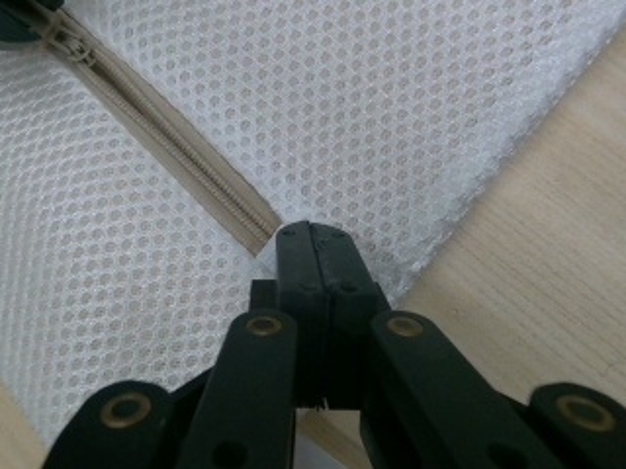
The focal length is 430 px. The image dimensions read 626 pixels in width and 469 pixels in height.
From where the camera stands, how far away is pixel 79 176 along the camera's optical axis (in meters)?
0.115

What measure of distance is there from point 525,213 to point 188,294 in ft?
0.287

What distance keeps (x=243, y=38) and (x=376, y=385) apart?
96 mm

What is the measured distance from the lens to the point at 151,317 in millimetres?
110

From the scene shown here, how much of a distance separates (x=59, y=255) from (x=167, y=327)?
0.038m

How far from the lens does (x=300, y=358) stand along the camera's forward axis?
0.243ft

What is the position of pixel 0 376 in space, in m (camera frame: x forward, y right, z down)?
(0.113, -0.089, 0.041)

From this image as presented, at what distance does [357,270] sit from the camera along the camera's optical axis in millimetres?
79

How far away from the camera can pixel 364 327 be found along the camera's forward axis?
0.073 meters

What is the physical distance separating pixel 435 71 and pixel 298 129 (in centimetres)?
3.8

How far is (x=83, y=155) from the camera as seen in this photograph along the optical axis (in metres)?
0.116

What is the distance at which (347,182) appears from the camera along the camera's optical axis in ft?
0.361

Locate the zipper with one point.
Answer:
(270, 227)

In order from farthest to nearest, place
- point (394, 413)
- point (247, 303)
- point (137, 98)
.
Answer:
point (137, 98)
point (247, 303)
point (394, 413)

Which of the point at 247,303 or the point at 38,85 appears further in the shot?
the point at 38,85

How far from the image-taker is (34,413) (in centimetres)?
11.1

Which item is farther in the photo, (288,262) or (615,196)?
(615,196)

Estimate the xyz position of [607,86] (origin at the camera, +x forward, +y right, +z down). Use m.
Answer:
(0.111, 0.072, -0.036)
